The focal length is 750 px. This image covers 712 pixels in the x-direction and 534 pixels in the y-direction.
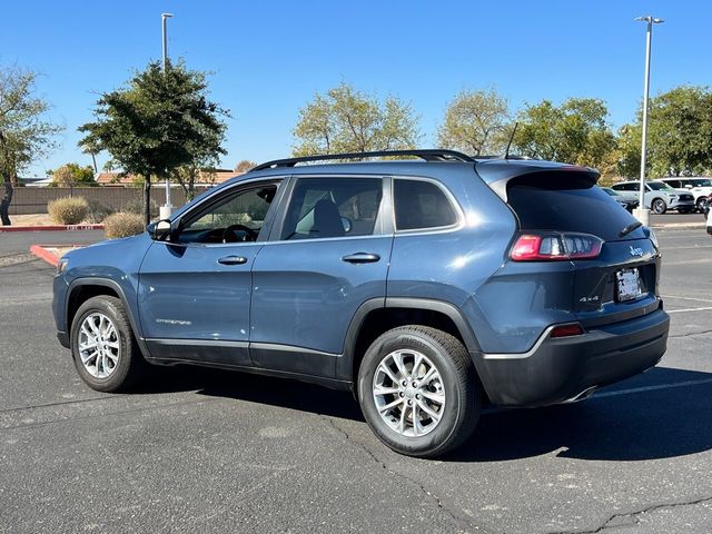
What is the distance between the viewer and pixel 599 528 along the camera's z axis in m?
3.59

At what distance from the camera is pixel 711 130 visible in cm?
3581

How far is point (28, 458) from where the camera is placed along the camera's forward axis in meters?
4.50

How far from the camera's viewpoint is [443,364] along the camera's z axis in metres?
4.34

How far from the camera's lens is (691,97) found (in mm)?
38219

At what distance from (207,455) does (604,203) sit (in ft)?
9.78

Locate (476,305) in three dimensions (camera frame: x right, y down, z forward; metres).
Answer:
(0.68, 0.21, 4.21)

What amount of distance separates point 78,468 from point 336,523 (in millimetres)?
1667

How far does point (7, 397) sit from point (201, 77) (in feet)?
53.4

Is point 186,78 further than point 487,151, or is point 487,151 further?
point 487,151

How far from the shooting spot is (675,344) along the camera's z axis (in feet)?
26.0

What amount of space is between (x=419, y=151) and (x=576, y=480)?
2236mm

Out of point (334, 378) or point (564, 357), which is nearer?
point (564, 357)

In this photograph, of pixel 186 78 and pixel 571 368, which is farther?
pixel 186 78

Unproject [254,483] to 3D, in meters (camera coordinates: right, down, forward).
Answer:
(-0.56, 1.19, 4.14)

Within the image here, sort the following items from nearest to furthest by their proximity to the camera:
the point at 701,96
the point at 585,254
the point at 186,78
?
the point at 585,254, the point at 186,78, the point at 701,96

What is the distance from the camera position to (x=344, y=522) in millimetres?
3643

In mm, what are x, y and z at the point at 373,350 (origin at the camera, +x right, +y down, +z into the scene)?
(106, 518, 4637)

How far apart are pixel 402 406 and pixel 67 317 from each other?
124 inches

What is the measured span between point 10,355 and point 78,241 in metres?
15.0

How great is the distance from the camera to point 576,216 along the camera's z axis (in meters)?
4.54

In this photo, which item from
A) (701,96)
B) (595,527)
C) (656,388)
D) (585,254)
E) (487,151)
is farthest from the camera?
(487,151)

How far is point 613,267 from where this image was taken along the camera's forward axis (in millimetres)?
4402
